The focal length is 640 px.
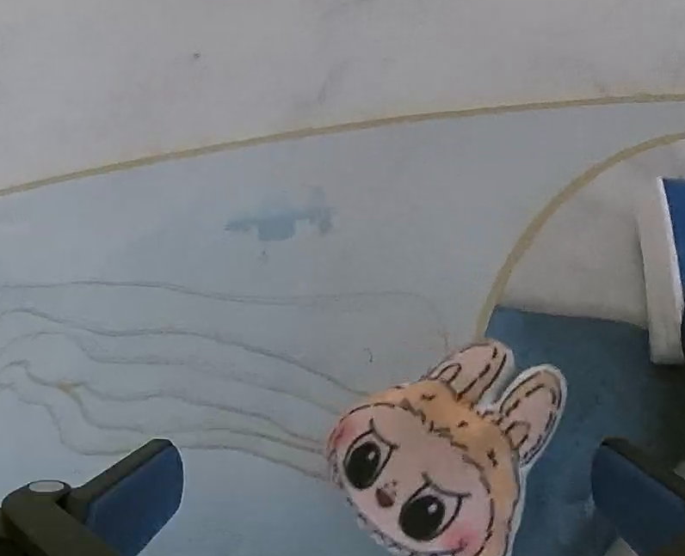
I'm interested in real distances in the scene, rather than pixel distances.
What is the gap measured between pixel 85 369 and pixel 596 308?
6.24 inches

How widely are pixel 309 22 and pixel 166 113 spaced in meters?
0.078

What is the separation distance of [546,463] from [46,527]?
0.407 ft

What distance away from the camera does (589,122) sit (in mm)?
223

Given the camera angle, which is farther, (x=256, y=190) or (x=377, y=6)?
(x=377, y=6)

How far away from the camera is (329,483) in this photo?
163mm

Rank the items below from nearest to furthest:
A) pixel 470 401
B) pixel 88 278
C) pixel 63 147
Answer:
pixel 470 401 → pixel 88 278 → pixel 63 147

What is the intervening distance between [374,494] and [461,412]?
27mm

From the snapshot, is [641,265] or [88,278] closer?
[641,265]

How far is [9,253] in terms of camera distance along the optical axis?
223 mm

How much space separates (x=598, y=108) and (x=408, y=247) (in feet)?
0.322

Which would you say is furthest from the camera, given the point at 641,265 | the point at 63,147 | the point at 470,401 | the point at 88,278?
the point at 63,147

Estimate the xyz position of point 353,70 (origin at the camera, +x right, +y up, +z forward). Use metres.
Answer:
(0.004, 0.084, 0.253)

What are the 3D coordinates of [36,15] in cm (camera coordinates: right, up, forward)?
(-18.0, 15.2, 32.3)

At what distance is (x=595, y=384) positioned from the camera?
168 millimetres

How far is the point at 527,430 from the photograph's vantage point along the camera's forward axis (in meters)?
0.136

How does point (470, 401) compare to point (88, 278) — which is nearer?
point (470, 401)

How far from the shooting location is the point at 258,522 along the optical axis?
0.159 metres

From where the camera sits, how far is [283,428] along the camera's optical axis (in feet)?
0.570

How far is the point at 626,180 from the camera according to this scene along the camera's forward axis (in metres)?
0.207

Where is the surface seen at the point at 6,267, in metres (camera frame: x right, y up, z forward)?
(-0.127, 0.004, 0.220)

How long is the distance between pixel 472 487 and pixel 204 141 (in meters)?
0.167

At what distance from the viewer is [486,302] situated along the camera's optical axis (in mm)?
187
